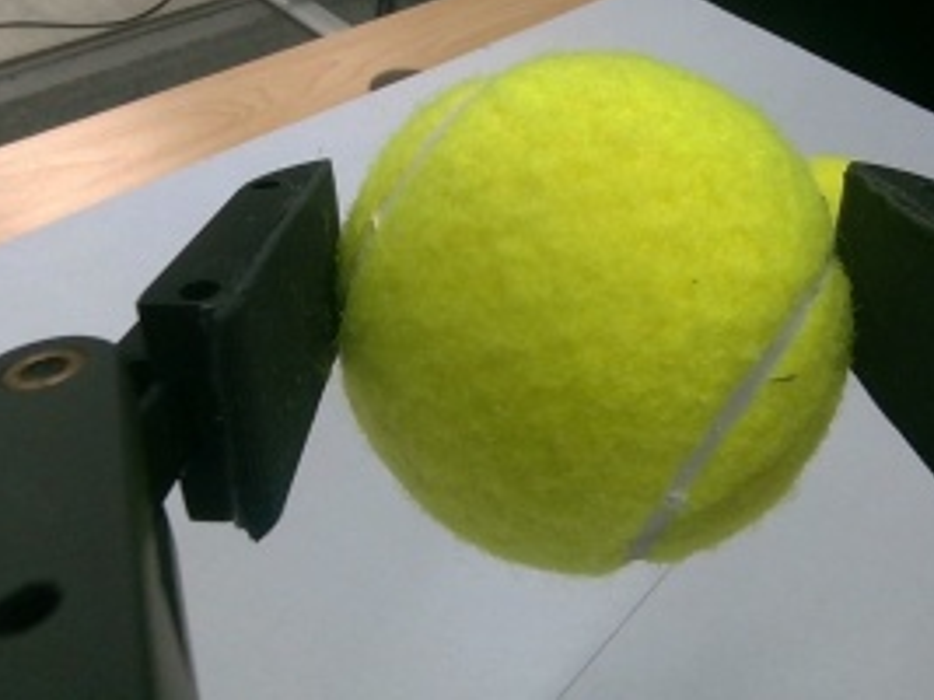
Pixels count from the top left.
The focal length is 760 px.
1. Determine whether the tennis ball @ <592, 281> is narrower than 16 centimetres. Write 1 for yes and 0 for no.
1
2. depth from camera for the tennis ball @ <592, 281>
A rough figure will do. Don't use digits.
Nine centimetres.
